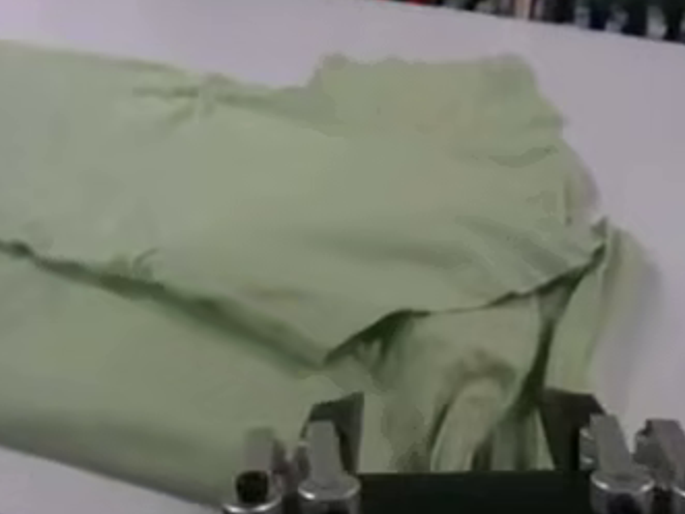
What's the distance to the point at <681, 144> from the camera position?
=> 450 millimetres
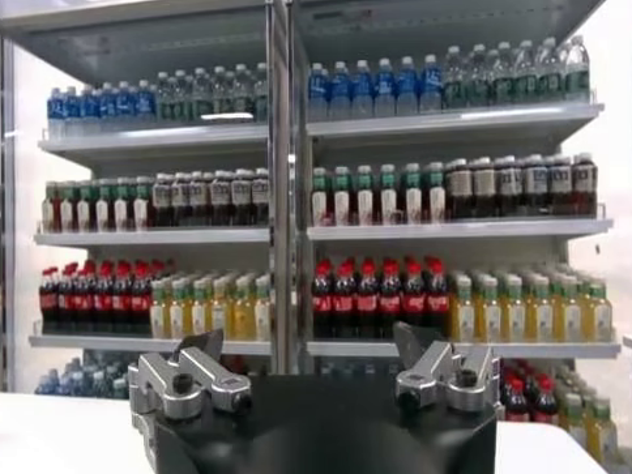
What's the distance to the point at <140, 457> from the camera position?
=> 498 millimetres
